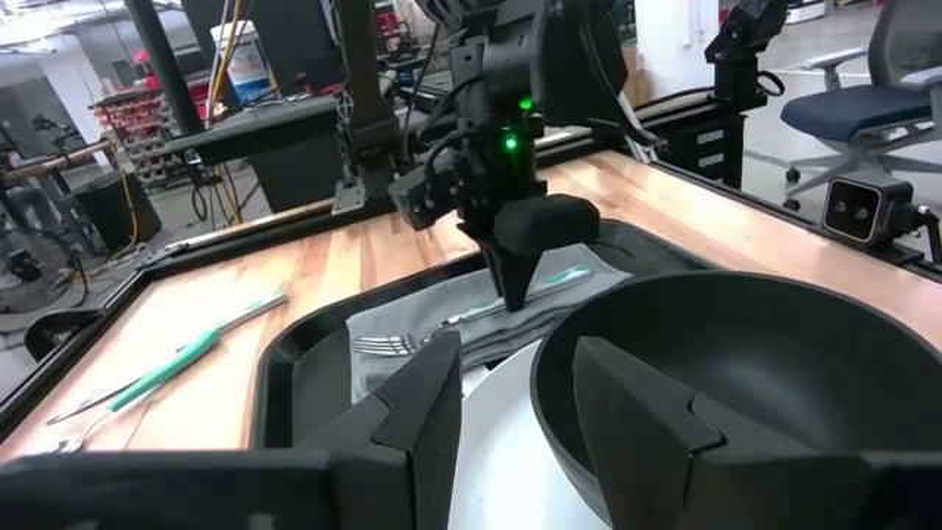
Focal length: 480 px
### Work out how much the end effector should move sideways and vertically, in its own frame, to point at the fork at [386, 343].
left 3.2 inches / down 5.2 inches

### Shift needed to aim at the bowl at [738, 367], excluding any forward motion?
right 5.0 inches / down 3.0 inches

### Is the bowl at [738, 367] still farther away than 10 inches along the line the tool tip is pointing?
no

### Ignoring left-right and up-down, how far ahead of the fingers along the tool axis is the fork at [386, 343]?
9.6 inches

